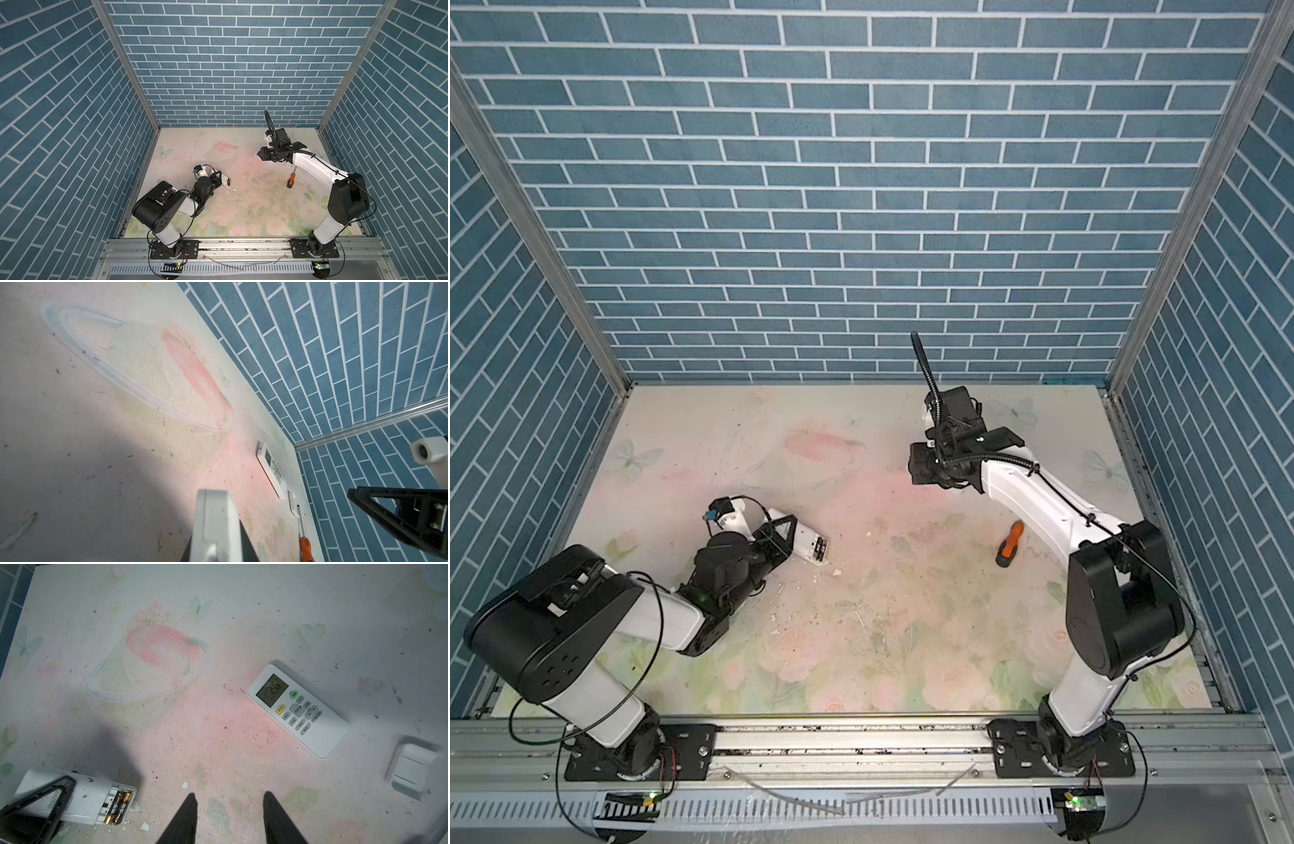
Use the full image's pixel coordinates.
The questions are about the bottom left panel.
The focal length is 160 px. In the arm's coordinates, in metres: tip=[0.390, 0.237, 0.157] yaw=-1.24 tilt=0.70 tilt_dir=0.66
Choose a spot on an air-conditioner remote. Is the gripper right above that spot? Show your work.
Air-conditioner remote: pixel (297, 710)
Where the gripper would land: (251, 766)
Gap right in the image ≈ 0.064 m
Gap up in the image ≈ 0.070 m
Image right, in the arm's axes = (cos(yaw), sin(yaw)) = (cos(-1.24), sin(-1.24)) = (0.325, -0.946)
Image up, in the arm's axes = (-sin(yaw), cos(yaw)) = (0.946, 0.325)
Move = gap right · image right + gap up · image up = 0.064 · (0.325, -0.946) + 0.070 · (0.946, 0.325) = (0.087, -0.038) m
Target = tip + move = (0.390, 0.237) + (0.087, -0.038) = (0.477, 0.199) m
Distance to move = √(0.087² + (-0.038)²) = 0.095 m
Lined up (within 0.02 m)? 0.095 ≥ 0.02, so no
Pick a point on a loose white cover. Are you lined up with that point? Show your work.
Loose white cover: pixel (412, 770)
Where the gripper would land: (251, 766)
Gap right in the image ≈ 0.188 m
Gap up in the image ≈ 0.001 m
Image right, in the arm's axes = (cos(yaw), sin(yaw)) = (cos(-1.24), sin(-1.24)) = (0.325, -0.946)
Image up, in the arm's axes = (-sin(yaw), cos(yaw)) = (0.946, 0.325)
Move = gap right · image right + gap up · image up = 0.188 · (0.325, -0.946) + 0.001 · (0.946, 0.325) = (0.062, -0.178) m
Target = tip + move = (0.390, 0.237) + (0.062, -0.178) = (0.452, 0.059) m
Distance to move = √(0.062² + (-0.178)²) = 0.188 m
Lined up (within 0.02 m)? 0.188 ≥ 0.02, so no
